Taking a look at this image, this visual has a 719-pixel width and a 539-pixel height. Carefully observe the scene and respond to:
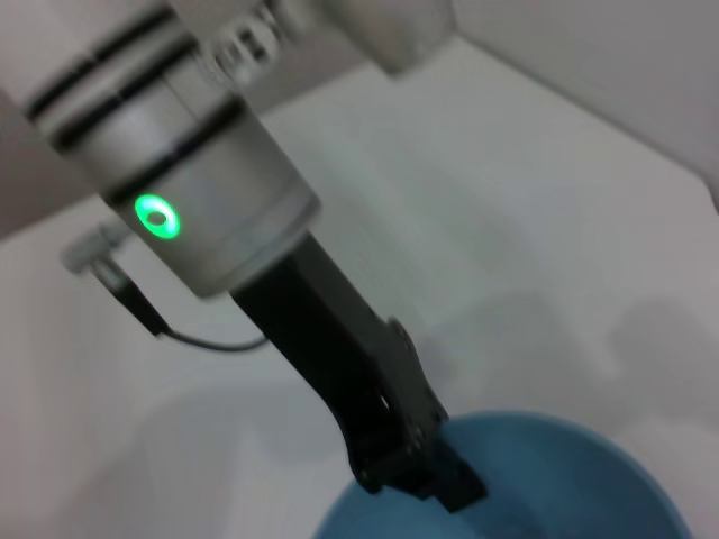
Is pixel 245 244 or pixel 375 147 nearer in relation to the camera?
pixel 245 244

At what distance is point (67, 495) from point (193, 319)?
0.152 metres

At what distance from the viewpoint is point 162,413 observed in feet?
1.571

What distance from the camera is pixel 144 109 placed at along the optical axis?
22.2cm

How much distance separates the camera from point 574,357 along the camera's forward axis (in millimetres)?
423

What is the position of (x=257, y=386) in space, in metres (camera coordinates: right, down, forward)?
(-0.076, 0.080, 0.473)

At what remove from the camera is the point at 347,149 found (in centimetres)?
64.4

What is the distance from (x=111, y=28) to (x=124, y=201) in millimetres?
55

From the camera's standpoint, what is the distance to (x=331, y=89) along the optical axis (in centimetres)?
73.1

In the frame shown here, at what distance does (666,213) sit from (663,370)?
0.135 metres

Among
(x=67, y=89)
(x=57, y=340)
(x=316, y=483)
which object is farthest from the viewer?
(x=57, y=340)

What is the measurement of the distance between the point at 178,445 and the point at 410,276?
20.1cm

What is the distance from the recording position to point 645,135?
1.805ft

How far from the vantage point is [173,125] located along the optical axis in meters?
0.225

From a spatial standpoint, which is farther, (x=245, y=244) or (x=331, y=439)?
(x=331, y=439)

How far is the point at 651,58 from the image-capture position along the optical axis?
1.650 ft

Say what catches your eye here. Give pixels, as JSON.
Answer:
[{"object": "bowl", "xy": [561, 477]}]

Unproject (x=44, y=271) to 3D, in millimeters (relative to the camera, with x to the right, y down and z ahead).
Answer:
(-299, 0, 636)
